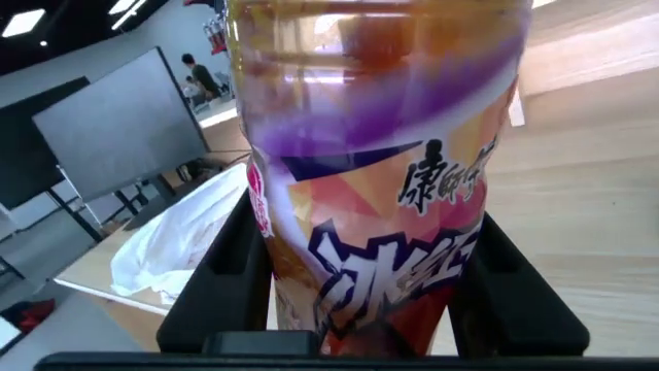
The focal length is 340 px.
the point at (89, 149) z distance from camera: 84.3 cm
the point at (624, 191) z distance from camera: 32.2 cm
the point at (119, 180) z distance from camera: 86.4 cm
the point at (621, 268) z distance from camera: 26.6 cm
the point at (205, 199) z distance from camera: 59.6 cm
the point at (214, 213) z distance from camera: 61.0 cm
